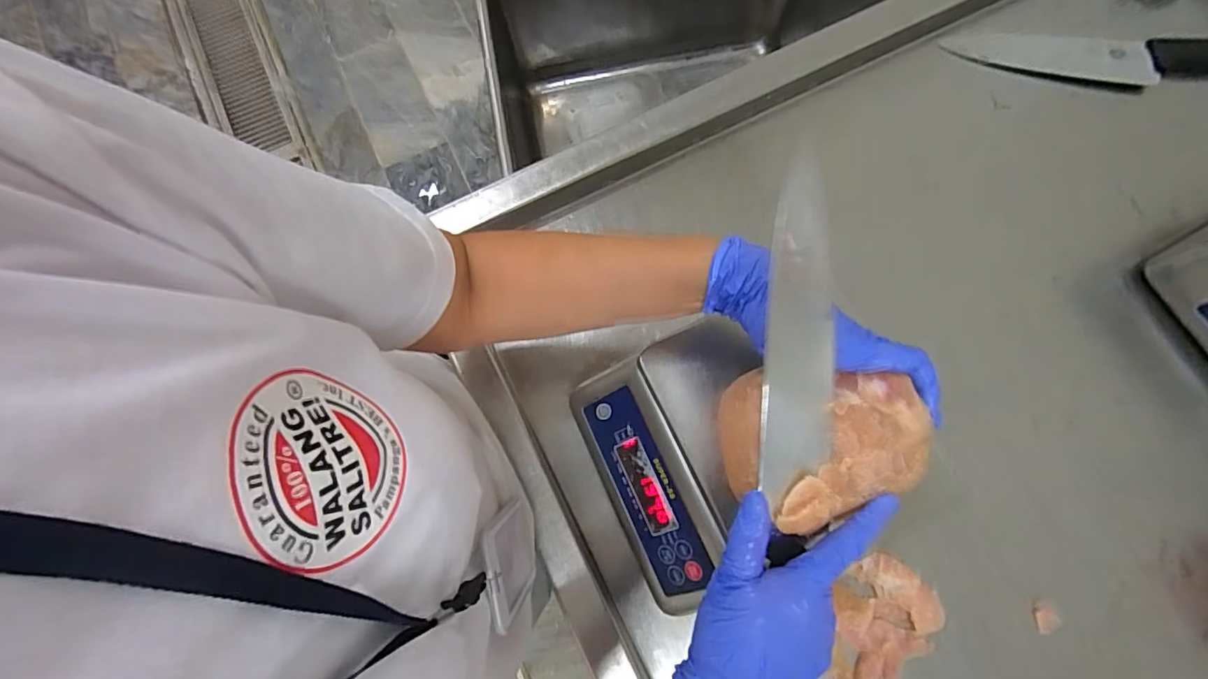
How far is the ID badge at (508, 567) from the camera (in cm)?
38.3
